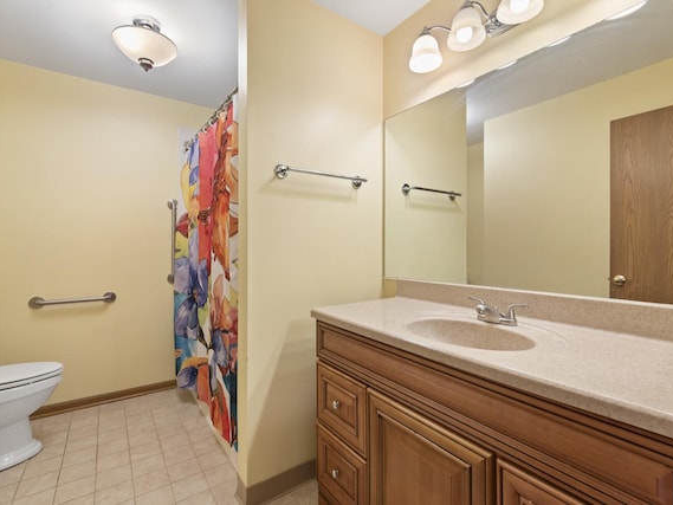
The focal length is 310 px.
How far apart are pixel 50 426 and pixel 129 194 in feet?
5.29

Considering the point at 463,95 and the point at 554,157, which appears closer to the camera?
the point at 554,157

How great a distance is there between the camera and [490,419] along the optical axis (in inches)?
27.1

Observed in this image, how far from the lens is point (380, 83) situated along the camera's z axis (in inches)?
68.8

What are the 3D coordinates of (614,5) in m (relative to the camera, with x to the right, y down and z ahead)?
(0.90, -0.80, 0.98)

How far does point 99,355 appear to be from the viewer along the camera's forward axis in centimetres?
225

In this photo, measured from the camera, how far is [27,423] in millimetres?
1726

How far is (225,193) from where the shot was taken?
162cm

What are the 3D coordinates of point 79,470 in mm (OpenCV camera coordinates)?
(-1306, 1108, 1565)

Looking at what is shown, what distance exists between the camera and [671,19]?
89 centimetres

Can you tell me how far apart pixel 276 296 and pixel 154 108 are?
2035 mm

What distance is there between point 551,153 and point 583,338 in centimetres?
68

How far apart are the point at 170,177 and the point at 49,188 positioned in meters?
0.75

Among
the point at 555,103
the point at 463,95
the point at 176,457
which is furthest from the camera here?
the point at 176,457

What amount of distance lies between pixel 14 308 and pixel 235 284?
67.1 inches

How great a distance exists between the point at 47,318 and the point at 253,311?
5.84ft

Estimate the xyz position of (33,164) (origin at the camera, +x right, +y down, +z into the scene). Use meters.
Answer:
(-2.02, -0.58, 2.05)

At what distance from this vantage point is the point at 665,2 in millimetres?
905

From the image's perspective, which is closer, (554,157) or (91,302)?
(554,157)

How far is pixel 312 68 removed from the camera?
4.89 feet

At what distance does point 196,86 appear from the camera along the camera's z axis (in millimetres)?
2285

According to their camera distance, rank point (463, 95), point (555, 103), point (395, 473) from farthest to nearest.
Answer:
point (463, 95) → point (555, 103) → point (395, 473)
